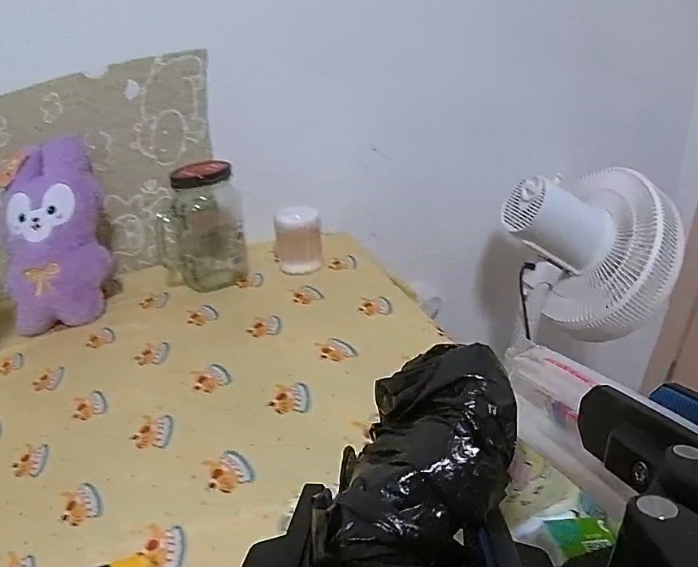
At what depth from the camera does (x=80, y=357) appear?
0.47 meters

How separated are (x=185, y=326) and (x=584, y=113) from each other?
2.510ft

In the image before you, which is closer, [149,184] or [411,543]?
[411,543]

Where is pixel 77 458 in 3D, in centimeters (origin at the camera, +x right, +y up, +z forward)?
(-22.5, -13.1, 34.6)

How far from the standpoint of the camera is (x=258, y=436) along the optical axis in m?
0.37

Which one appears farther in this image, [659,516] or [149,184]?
[149,184]

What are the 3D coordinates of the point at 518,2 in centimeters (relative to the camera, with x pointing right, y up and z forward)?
(25.3, 46.2, 67.9)

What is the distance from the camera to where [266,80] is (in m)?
0.62

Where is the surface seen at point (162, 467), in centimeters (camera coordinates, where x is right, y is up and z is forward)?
(-14.3, -13.2, 34.0)

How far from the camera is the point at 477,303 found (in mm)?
918

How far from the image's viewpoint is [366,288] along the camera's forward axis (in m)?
0.57

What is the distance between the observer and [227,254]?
1.886 ft

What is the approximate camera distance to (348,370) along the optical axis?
0.44 meters

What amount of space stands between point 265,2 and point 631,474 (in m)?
0.65

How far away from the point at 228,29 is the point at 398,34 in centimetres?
23.3

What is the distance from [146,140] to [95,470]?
0.42 m

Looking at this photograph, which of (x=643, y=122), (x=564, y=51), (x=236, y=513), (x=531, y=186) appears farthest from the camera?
(x=643, y=122)

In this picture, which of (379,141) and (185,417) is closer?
(185,417)

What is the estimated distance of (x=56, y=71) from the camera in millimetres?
501

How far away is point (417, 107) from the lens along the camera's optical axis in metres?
0.71

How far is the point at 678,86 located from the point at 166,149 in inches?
39.78

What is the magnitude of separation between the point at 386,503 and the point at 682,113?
1183 millimetres

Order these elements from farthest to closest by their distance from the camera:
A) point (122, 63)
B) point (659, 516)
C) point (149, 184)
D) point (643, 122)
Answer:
point (643, 122), point (149, 184), point (122, 63), point (659, 516)
